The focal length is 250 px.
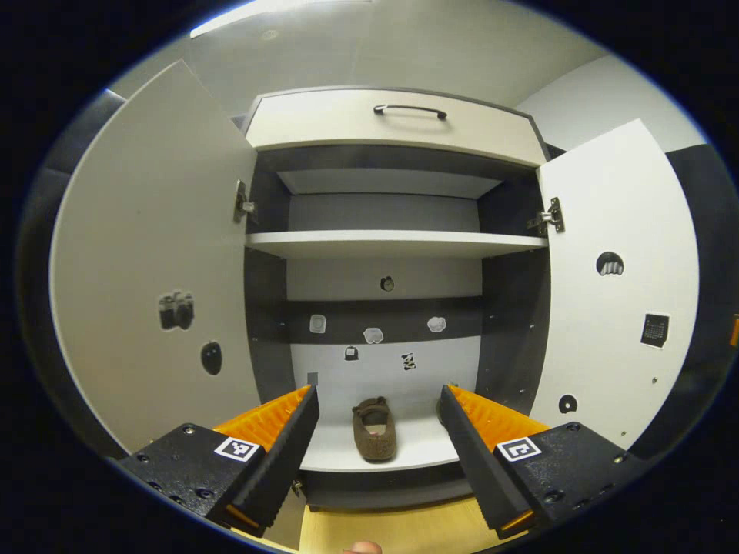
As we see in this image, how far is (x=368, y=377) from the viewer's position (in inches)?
22.67

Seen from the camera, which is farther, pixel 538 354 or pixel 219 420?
pixel 538 354

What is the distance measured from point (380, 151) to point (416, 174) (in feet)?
0.413

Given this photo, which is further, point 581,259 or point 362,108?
point 362,108

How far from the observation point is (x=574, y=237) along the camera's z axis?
25.4 cm

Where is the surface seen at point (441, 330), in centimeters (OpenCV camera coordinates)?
(17.8, 15.1, 57.8)

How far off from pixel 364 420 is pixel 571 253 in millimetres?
517

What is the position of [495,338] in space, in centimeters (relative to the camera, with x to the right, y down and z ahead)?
(29.2, 16.2, 50.3)

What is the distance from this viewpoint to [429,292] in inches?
22.64

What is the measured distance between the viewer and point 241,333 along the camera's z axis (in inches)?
11.06

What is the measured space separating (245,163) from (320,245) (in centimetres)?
18.0

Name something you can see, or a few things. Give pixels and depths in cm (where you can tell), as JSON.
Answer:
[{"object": "dark handle", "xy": [442, 115], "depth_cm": 29.6}, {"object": "brown slipper", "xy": [373, 431]}]

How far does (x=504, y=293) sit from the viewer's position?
1.549 feet

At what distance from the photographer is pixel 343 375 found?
0.574 metres

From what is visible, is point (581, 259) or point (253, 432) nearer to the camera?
point (253, 432)

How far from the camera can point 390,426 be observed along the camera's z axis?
37.8cm

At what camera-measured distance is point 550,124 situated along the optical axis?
1.099 m

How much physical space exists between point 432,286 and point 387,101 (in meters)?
0.459
